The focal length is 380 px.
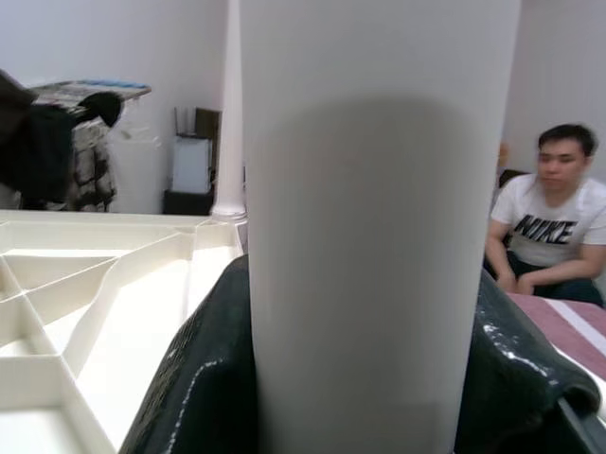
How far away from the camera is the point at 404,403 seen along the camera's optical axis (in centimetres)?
5.5

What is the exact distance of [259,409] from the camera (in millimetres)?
59

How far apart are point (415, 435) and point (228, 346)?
0.03 meters

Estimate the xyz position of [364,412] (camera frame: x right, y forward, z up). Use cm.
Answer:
(0.9, 5.5, -2.7)

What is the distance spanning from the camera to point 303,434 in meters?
0.06

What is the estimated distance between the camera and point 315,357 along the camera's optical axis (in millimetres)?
54

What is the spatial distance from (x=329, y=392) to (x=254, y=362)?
1.2 centimetres

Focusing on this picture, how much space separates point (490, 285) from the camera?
65 mm

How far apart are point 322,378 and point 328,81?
4.3 cm

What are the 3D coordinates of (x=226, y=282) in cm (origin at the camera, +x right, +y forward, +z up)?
(-1.4, 7.0, -1.1)

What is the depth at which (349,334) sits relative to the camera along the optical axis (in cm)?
5.3

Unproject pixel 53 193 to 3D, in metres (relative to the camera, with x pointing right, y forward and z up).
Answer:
(-0.587, 0.891, 0.071)

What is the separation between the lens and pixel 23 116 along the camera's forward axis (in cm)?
79.8

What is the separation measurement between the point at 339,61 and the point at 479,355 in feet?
0.16

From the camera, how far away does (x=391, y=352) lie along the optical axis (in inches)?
2.11

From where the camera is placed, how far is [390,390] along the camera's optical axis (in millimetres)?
54
